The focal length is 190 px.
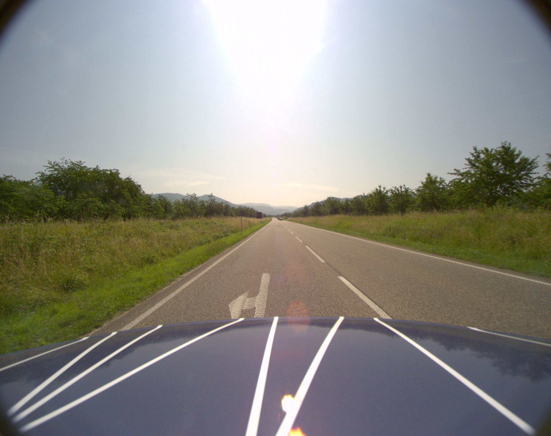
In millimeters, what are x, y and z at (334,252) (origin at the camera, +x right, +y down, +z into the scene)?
(2765, 1541, 9313)

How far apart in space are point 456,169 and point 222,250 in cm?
2560

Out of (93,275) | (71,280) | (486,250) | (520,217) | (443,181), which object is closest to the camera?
(71,280)

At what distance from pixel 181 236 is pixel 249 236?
26.4ft

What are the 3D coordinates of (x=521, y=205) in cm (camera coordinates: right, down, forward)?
(3602, -221, 2851)

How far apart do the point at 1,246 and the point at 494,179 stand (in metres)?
29.7

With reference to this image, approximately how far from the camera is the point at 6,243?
496 cm

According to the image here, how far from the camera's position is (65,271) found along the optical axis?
4920mm

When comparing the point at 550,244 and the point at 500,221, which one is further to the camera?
the point at 500,221

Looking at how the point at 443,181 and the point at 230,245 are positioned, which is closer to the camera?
the point at 230,245

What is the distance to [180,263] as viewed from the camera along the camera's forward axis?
25.7ft

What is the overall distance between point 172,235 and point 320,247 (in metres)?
8.13

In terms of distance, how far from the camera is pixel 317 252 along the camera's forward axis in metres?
9.51

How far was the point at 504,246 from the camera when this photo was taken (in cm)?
743

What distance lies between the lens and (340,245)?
444 inches

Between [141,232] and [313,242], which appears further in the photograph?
[313,242]

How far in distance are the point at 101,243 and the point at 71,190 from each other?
42527 mm

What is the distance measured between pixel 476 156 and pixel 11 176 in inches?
2169

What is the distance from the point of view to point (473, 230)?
938cm

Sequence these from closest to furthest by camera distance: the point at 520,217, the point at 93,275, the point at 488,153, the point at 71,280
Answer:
the point at 71,280 < the point at 93,275 < the point at 520,217 < the point at 488,153

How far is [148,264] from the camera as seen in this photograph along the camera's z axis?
744 cm

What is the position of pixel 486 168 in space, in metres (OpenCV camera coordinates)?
(19.32, -4.75, 17.83)

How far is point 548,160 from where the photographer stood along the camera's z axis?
48.8 ft
